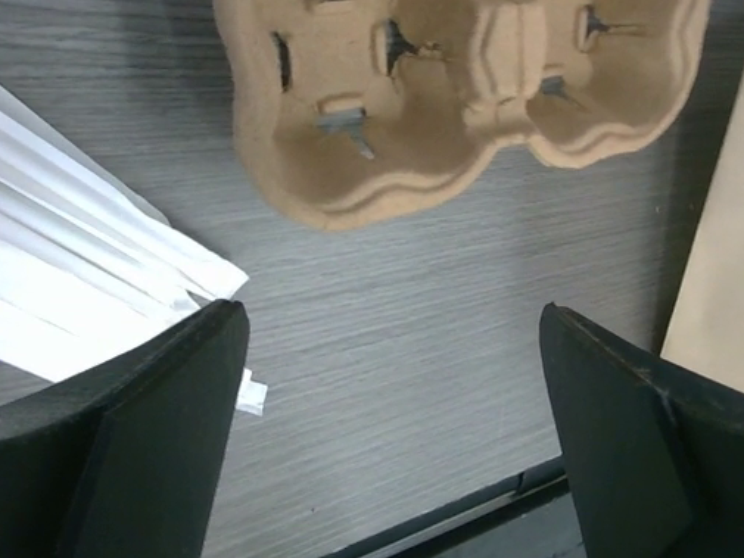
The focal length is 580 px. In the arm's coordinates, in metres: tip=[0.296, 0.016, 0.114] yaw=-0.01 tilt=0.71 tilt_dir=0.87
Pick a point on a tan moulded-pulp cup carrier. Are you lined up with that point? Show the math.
Tan moulded-pulp cup carrier: at (405, 43)
Where the gripper would land if lowered vertically: (272, 213)
Offset right in the picture ≈ 0.059 m
Offset up in the picture ≈ 0.065 m
Picture right, in the arm's axes = (cos(yaw), sin(yaw)) = (cos(-0.01), sin(-0.01)) = (1.000, -0.010)
Picture up, in the arm's axes = (-sin(yaw), cos(yaw)) = (0.010, 1.000)
Move = offset right × picture right + offset up × picture up = 0.059 × (1.000, -0.010) + 0.065 × (0.010, 1.000) = (0.060, 0.064) m
Goal = tip + move = (0.296, 0.016) + (0.060, 0.064) = (0.356, 0.080) m
Distance to move = √(0.060² + 0.064²) = 0.088 m
Lined up (within 0.02 m)? 0.088 ≥ 0.02, so no
